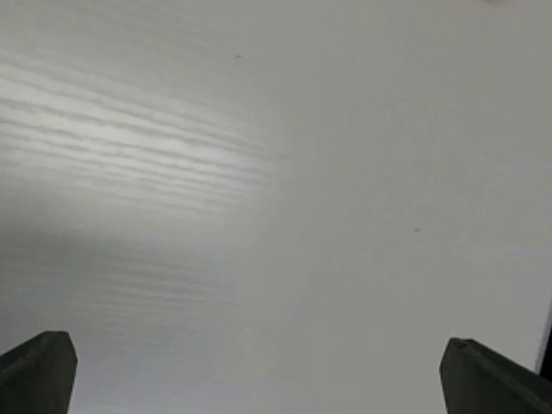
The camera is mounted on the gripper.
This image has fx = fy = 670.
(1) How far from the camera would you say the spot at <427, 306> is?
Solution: 14.4 in
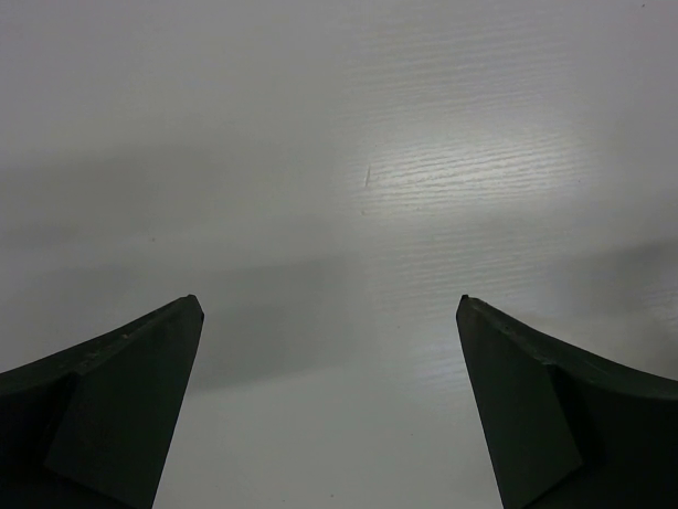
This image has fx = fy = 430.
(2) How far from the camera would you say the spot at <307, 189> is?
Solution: 9.6 in
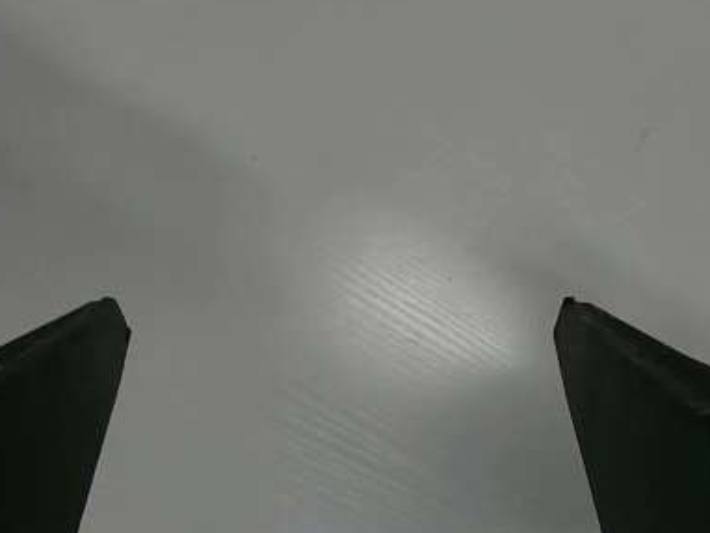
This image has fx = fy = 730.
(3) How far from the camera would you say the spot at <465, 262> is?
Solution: 15.0 in
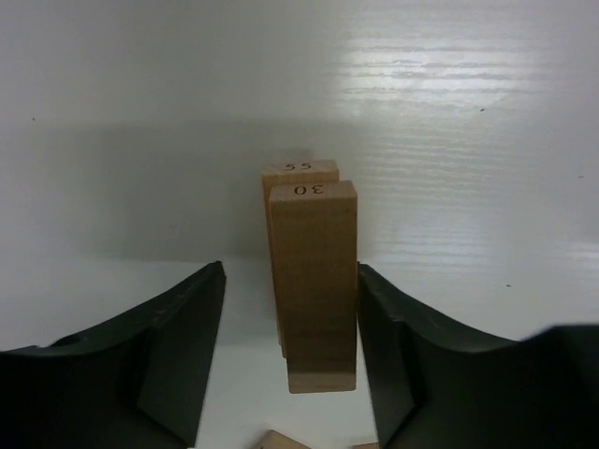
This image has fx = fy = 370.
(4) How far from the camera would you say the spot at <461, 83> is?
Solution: 5.1 in
